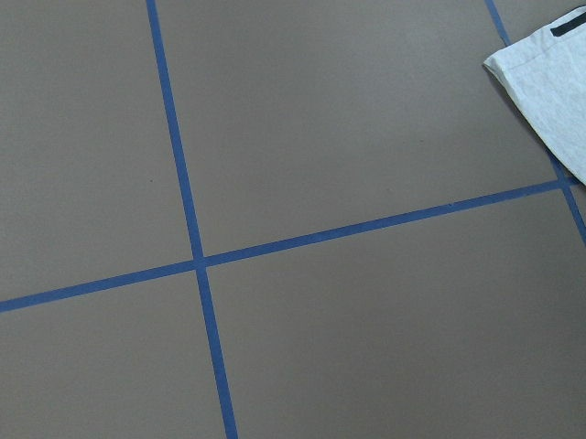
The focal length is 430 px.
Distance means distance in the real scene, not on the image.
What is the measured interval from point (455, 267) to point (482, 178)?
10.5cm

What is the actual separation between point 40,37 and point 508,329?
23.00 inches

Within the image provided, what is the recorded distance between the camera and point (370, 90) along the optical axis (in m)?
0.480

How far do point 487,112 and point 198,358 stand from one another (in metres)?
0.409

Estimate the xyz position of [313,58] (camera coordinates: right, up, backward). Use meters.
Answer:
(0.023, 0.187, -0.485)

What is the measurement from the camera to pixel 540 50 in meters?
0.506

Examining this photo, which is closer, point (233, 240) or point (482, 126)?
point (233, 240)

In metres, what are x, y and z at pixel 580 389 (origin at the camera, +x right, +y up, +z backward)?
(0.284, -0.166, -0.419)

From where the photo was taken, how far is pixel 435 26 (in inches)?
20.05

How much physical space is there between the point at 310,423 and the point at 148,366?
15.8 centimetres

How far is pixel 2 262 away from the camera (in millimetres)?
404

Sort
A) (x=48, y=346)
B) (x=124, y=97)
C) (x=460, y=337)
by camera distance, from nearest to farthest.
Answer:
(x=48, y=346) → (x=460, y=337) → (x=124, y=97)

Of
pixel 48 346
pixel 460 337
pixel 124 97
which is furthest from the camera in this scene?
pixel 124 97

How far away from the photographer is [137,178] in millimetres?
434

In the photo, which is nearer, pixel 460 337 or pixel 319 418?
pixel 319 418

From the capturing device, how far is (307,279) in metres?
0.423

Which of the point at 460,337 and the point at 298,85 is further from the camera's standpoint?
the point at 298,85

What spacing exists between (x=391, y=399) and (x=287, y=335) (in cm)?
11.5

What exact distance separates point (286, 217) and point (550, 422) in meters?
0.325

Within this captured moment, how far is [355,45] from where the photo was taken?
49.3 cm

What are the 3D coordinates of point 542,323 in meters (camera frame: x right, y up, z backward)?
(0.253, -0.103, -0.432)

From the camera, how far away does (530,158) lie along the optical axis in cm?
47.6

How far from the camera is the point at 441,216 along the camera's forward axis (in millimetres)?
451
